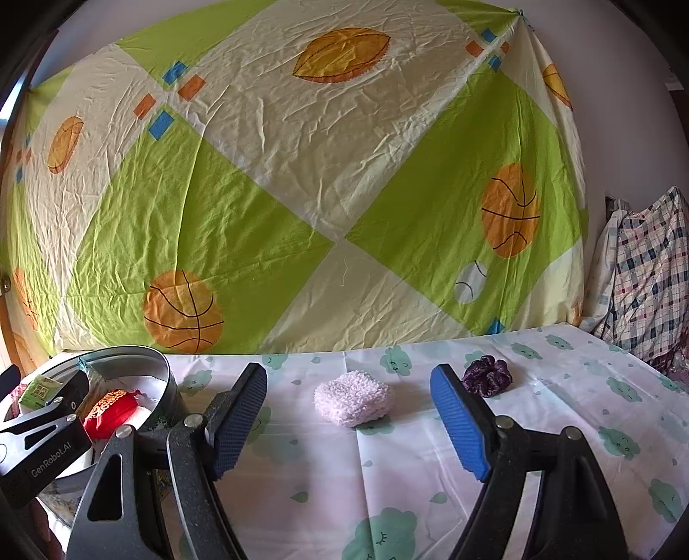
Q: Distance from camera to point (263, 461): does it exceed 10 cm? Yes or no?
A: yes
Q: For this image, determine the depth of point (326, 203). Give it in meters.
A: 0.330
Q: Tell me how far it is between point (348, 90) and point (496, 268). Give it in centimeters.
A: 36.1
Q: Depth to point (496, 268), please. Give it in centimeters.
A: 39.4
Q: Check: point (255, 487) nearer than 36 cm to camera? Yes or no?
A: yes
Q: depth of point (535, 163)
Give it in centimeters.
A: 34.5
